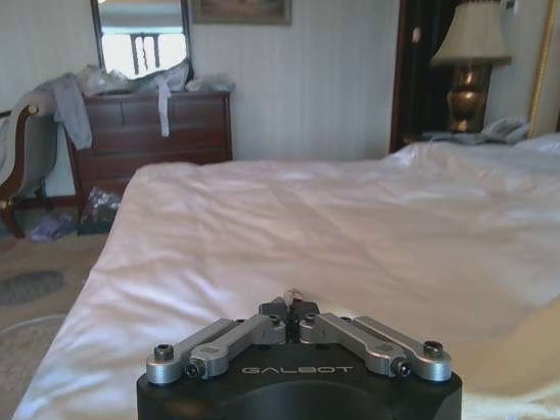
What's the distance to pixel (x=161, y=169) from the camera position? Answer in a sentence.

Pixel (x=161, y=169) appears at a camera distance of 147.8 cm.

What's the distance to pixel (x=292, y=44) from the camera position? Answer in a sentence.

Pixel (x=292, y=44) appears at a camera distance of 343.8 cm.

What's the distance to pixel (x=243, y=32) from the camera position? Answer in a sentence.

Pixel (x=243, y=32) appears at a camera distance of 331.0 cm.

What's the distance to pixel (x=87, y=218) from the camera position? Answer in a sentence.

Pixel (x=87, y=218) appears at a camera distance of 272.2 cm.

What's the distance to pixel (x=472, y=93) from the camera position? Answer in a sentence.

Pixel (x=472, y=93) appears at a camera distance of 245.2 cm.

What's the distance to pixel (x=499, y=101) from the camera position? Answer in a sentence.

Pixel (x=499, y=101) appears at a camera distance of 256.5 cm.

